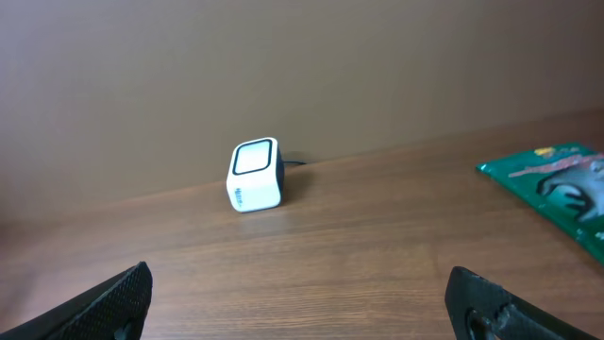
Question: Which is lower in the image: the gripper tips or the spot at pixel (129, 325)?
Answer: In the image, the spot at pixel (129, 325) appears lower than the gripper tips.

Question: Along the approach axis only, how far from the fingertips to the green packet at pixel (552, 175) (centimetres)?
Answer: 27.4cm ahead.

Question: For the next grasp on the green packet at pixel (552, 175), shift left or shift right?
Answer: Right!

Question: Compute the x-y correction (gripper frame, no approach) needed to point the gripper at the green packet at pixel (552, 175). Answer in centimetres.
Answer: Move the gripper 31.6cm right and 9.4cm down.

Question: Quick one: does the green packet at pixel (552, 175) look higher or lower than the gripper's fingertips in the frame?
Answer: In the frame, the green packet at pixel (552, 175) appears higher than the gripper's fingertips.

